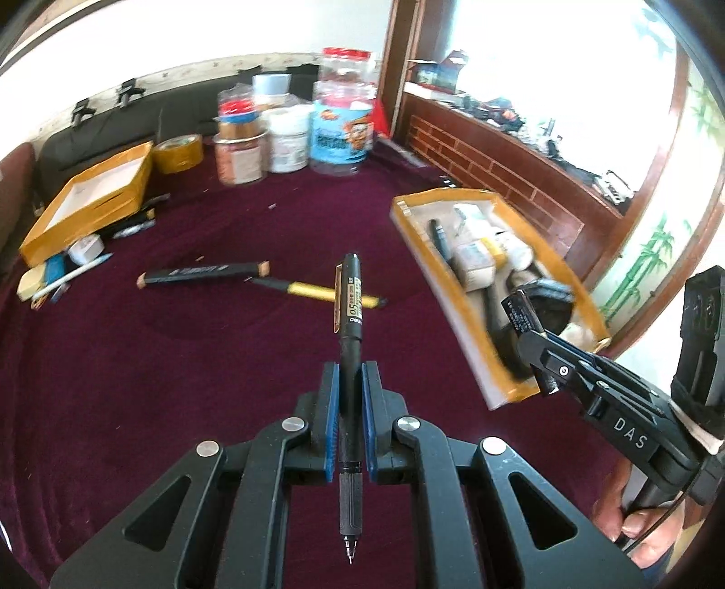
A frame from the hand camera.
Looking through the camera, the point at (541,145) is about 669 millimetres away.
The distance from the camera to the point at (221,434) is 173 millimetres.
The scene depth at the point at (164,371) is 194 millimetres.
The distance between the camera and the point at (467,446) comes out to 71 millimetres.
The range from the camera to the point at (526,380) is 220 millimetres.
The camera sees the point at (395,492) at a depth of 161 millimetres.
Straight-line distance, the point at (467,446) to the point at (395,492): 129 millimetres.
